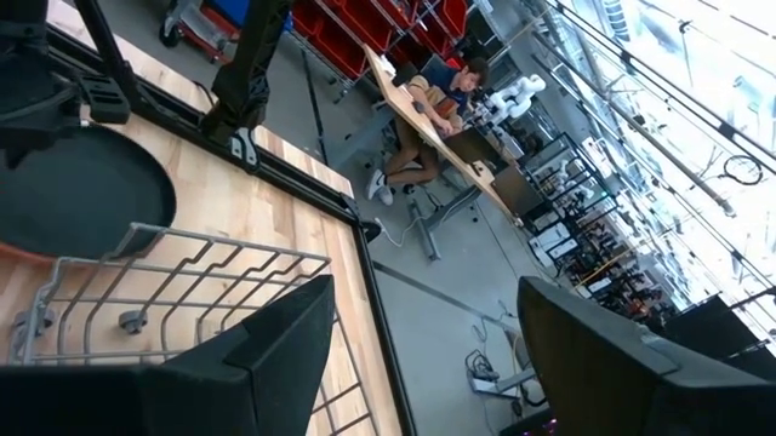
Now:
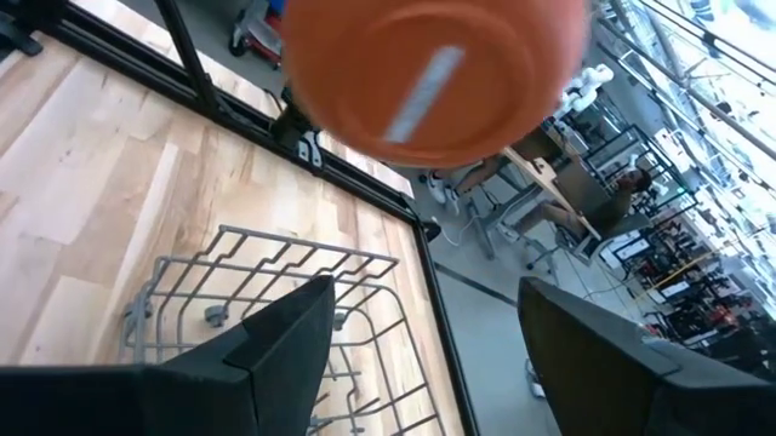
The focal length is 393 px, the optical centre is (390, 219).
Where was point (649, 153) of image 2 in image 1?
[577, 159]
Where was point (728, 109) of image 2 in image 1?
[642, 121]
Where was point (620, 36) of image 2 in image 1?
[551, 50]
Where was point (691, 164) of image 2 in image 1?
[613, 170]
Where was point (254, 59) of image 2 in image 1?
[187, 51]
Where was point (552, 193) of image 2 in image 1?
[490, 195]
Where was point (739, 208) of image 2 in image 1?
[651, 211]
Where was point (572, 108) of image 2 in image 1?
[509, 115]
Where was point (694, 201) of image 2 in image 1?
[615, 204]
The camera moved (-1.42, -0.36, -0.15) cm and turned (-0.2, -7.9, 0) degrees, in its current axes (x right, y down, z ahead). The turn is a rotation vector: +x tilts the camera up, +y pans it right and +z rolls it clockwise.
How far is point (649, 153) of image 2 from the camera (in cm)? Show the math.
Same point in image 1: (577, 159)
Lens distortion: small
Corrected for the turn = (577, 159) rotated by (0.2, 7.9, 0) degrees = (649, 153)
Shift in x = 649 − 649 = 0 px, too small to triangulate
Depth ≈ 463.4 cm
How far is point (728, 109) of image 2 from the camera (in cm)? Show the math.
Same point in image 1: (642, 121)
Lens distortion: small
Corrected for the turn = (642, 121) rotated by (0.2, 7.9, 0) degrees = (727, 109)
Shift in x = 727 − 728 = -1 px, too small to triangulate
Depth ≈ 420.3 cm
